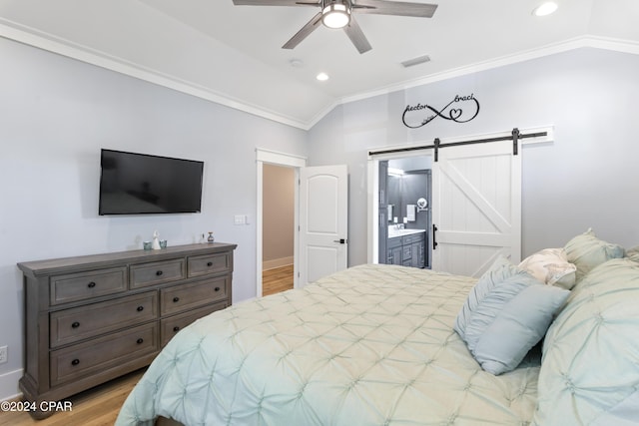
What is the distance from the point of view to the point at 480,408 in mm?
907

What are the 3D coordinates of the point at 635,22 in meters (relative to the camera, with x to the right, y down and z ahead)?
(2.63, -1.58, 2.52)

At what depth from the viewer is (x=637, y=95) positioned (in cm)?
277

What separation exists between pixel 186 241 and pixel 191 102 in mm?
1561

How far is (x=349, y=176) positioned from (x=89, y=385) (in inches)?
143

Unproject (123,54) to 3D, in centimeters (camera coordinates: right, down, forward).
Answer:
(-177, -143, 274)

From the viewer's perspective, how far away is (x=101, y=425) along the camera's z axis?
1.94 metres

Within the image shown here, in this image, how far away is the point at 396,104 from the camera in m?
4.08

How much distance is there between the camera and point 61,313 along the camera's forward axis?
208 cm

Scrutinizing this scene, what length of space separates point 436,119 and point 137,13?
10.8 feet

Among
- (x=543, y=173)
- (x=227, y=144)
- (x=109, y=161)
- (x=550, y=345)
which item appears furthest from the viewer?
(x=227, y=144)

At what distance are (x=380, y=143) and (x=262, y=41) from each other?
2011 mm

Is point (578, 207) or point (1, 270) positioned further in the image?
point (578, 207)

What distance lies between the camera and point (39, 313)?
2.00 m

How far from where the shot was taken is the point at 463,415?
2.87ft

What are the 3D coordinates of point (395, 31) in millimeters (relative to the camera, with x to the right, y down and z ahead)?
(715, -1701, 2834)

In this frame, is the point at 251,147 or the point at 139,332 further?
the point at 251,147

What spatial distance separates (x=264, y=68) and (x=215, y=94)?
25.9 inches

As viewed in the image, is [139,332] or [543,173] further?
[543,173]

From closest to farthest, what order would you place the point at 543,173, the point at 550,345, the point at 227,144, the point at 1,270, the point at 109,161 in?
the point at 550,345, the point at 1,270, the point at 109,161, the point at 543,173, the point at 227,144

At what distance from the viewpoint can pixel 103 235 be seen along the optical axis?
107 inches

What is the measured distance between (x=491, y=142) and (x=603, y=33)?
1.25m

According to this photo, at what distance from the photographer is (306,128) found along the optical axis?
491 cm
